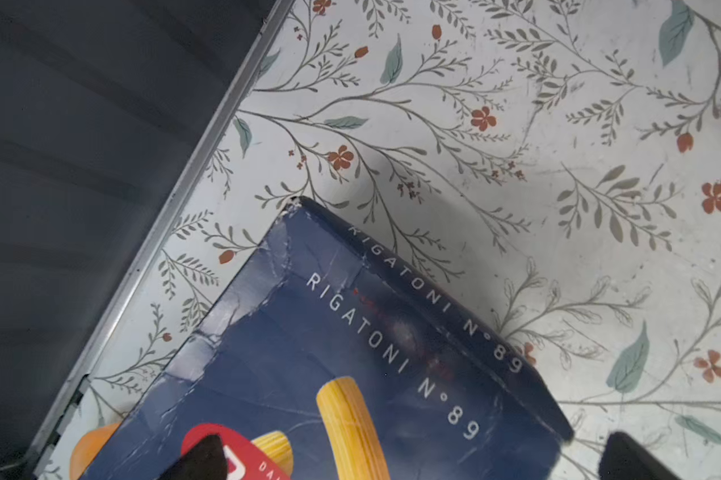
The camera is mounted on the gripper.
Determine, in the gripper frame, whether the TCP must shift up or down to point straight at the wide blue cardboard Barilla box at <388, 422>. Down
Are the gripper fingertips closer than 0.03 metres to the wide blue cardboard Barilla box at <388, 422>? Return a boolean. False
